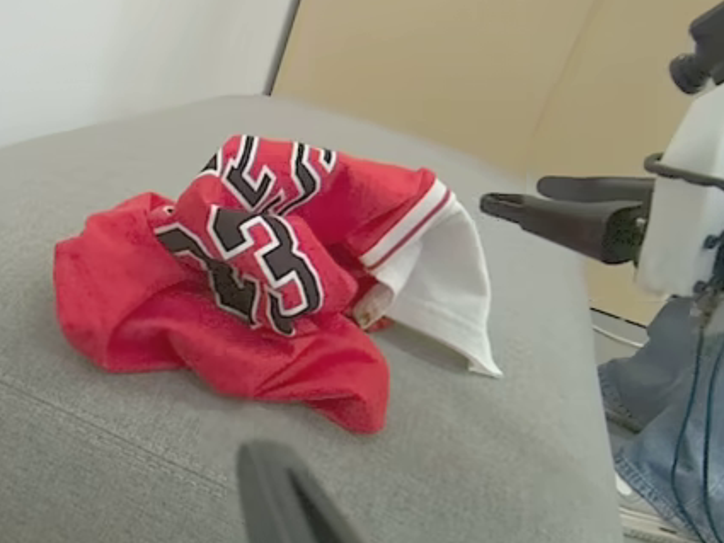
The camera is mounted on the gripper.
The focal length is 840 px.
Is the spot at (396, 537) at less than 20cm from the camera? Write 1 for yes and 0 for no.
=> 0
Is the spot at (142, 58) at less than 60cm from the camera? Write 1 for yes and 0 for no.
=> 0
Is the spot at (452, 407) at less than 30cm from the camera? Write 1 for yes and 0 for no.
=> 0
